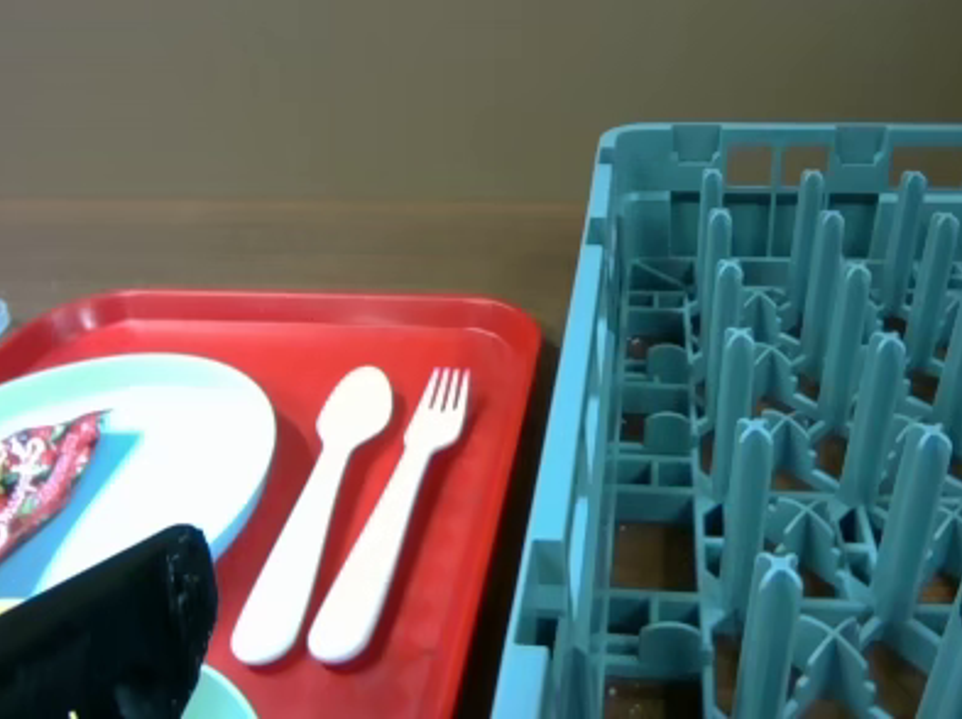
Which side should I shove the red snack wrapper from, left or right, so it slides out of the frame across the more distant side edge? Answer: left
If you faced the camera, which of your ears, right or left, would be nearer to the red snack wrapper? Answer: right
